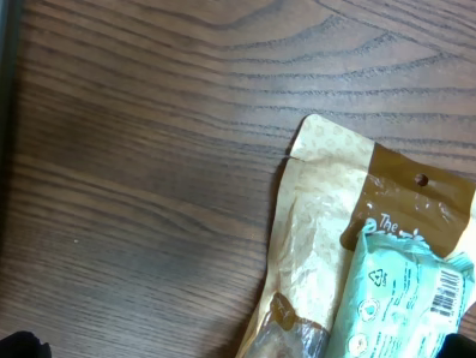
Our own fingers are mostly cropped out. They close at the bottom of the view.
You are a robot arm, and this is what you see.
Looking down the gripper's axis, how far ahead of the tips is the snack bag at <354, 188>?

approx. 5.1 in

Looking down the gripper's axis, how far ahead of the tips is the barcode at <447, 292>?

approx. 4.0 in

Looking down the gripper's axis, how far ahead of the tips is the teal tissue packet at <408, 292>?

approx. 3.8 in

Which way to the teal tissue packet at <408, 292> from the tool tip, left or right?

right

Looking at the gripper, is the snack bag at <354, 188> off to its left or its right?

right

Which way, and how far, should the hand shift sideways to be centered on the barcode at <447, 292>?

4.7 in right

